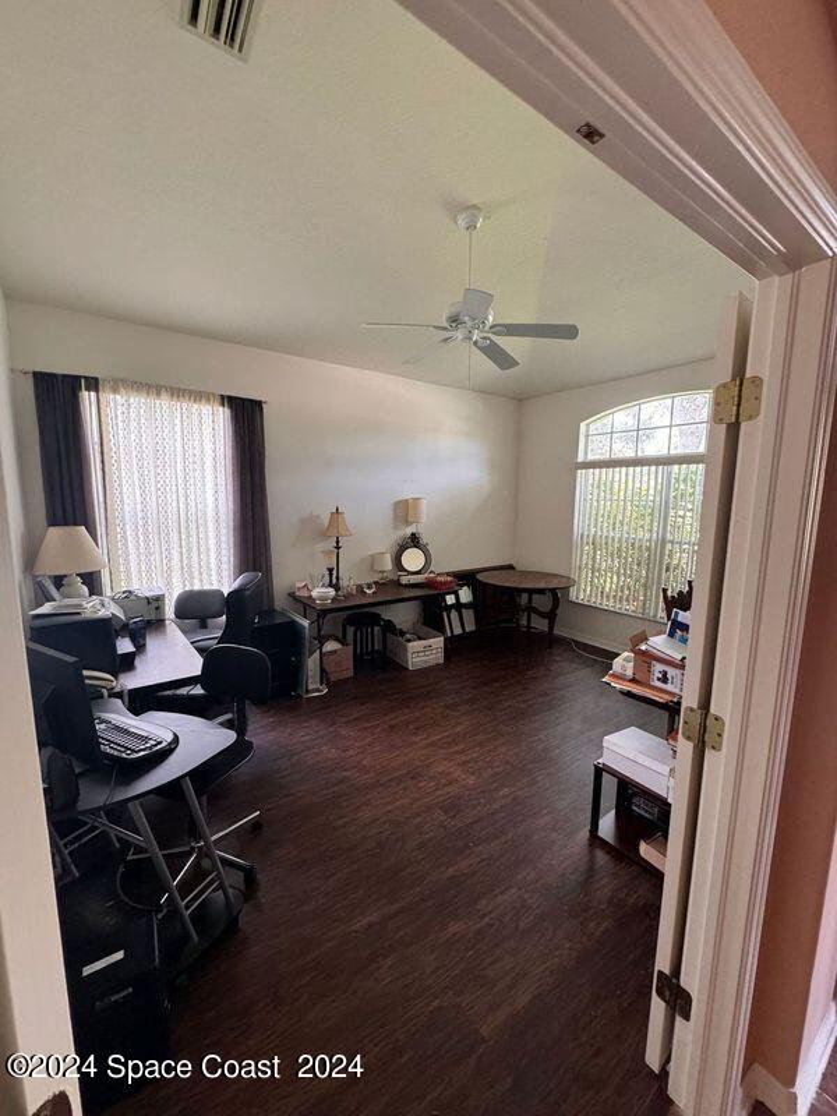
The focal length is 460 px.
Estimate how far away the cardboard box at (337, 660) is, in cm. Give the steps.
Edge pixels: (336, 641), (336, 682)
Actual size ≈ 36.1 cm
Size in the image = 682 - 641 = 41 px
Depth = focal length * actual size / size in the image = 460 * 36.1 / 41 = 405.0 cm
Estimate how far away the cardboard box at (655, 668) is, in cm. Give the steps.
Edge pixels: (662, 633), (662, 691)
Actual size ≈ 24.4 cm
Size in the image = 691 - 633 = 58 px
Depth = focal length * actual size / size in the image = 460 * 24.4 / 58 = 193.5 cm
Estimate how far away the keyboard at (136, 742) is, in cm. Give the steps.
Edge pixels: (95, 730), (178, 743)
Actual size ≈ 28.3 cm
Size in the image = sqrt((178 - 95)^2 + (743 - 730)^2) = 84 px
Depth = focal length * actual size / size in the image = 460 * 28.3 / 84 = 155.0 cm
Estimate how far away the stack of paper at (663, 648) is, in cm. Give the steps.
Edge pixels: (647, 638), (686, 657)
Actual size ≈ 17.9 cm
Size in the image = sqrt((686 - 647)^2 + (657 - 638)^2) = 43 px
Depth = focal length * actual size / size in the image = 460 * 17.9 / 43 = 191.5 cm
